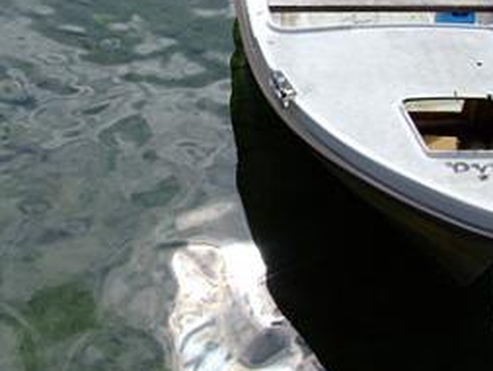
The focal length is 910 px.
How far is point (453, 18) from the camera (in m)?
7.928
